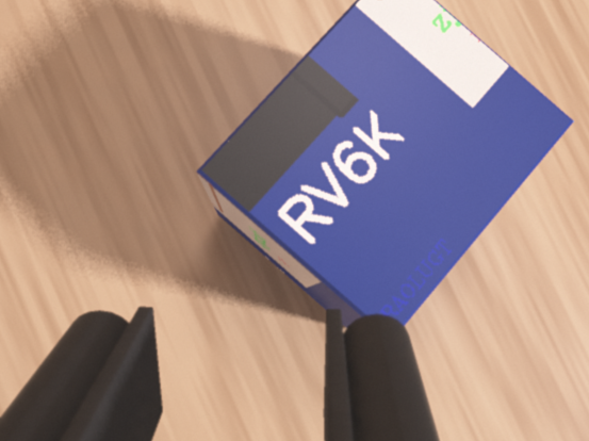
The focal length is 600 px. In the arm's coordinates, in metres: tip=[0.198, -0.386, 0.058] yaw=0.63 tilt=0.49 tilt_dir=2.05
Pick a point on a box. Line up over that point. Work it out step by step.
Box: pixel (381, 154)
Going straight down, the gripper lands at: (252, 332)
Error right in the picture ~ 0.027 m
Error up in the picture ~ 0.040 m
Picture right, in the arm's axes = (cos(yaw), sin(yaw)) = (cos(0.63), sin(0.63)) = (0.808, 0.589)
Picture up, in the arm's axes = (-sin(yaw), cos(yaw)) = (-0.589, 0.808)
Move = error right * picture right + error up * picture up = 0.027 * (0.808, 0.589) + 0.040 * (-0.589, 0.808) = (-0.002, 0.048) m
New position = tip + move = (0.198, -0.386) + (-0.002, 0.048) = (0.196, -0.338) m
Distance to move = sqrt((-0.002)**2 + 0.048**2) = 0.048 m
Lined up already (within 0.02 m)? 0.048 >= 0.02, so no
